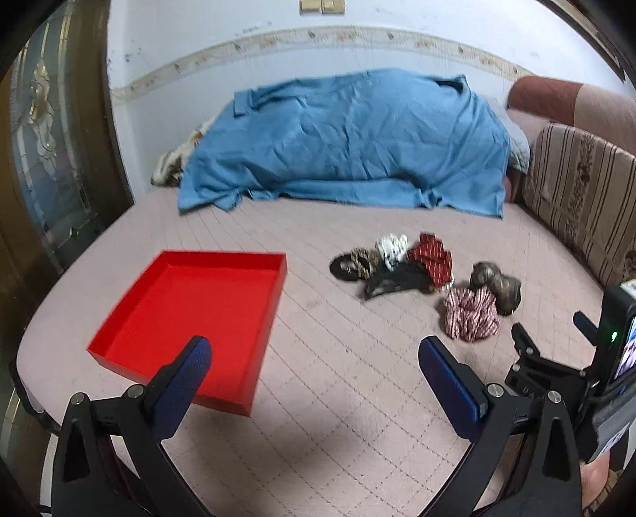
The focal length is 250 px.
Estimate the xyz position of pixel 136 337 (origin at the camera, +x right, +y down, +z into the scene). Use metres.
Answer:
(-0.251, 0.098, 0.264)

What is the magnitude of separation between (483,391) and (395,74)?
0.897 m

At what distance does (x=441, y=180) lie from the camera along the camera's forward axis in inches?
23.53

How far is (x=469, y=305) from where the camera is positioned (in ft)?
0.886

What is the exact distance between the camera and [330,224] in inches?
19.86

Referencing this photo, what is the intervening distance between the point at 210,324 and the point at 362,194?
475mm

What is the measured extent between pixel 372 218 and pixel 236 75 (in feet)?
2.666

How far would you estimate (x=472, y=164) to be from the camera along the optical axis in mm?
559

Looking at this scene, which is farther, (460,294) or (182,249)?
(182,249)

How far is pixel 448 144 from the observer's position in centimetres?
52.7

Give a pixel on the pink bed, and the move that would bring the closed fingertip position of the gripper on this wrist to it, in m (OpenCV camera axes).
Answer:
[318, 397], offset (0.002, 0.095, 0.089)

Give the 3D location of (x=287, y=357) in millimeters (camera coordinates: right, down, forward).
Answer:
(-32, 101, 261)

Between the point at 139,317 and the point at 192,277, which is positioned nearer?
the point at 139,317

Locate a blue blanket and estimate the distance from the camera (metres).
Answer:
(350,139), 0.555 metres

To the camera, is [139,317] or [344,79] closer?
[139,317]

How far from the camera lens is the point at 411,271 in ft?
1.065

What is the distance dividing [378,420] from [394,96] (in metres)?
0.714

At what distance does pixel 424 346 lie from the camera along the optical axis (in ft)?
0.319

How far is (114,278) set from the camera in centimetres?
37.8

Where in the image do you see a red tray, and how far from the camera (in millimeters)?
(198,310), 313 millimeters
